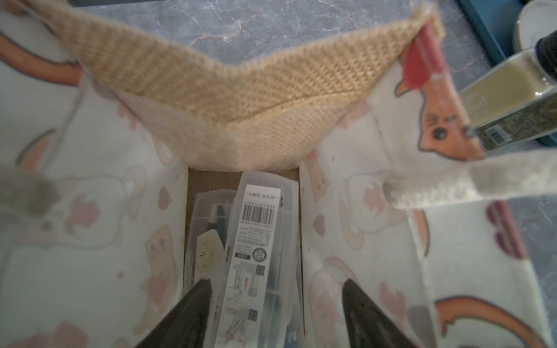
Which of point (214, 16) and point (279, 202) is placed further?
point (214, 16)

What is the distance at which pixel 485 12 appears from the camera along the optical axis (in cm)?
29.9

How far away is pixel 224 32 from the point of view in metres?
0.230

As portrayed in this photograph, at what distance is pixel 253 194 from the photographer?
129 millimetres

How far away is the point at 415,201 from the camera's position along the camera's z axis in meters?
0.071

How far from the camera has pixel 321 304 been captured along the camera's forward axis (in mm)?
142

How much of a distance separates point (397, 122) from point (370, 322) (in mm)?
69

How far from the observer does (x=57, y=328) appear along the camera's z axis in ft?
0.226

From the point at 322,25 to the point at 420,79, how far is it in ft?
0.795

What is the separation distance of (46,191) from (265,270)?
0.097 metres

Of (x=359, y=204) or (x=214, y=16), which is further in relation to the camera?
(x=214, y=16)

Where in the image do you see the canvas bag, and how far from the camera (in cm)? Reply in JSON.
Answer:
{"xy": [90, 241], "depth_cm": 8.1}

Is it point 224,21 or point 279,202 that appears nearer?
point 279,202

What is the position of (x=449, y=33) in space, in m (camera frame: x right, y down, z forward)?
(0.252, -0.195, 0.284)

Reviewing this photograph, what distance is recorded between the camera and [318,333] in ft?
0.465

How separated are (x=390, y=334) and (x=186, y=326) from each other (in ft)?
0.224

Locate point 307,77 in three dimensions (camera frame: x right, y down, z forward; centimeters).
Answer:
(1.0, -3.0, 6.4)

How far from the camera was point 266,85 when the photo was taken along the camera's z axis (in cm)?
6.1
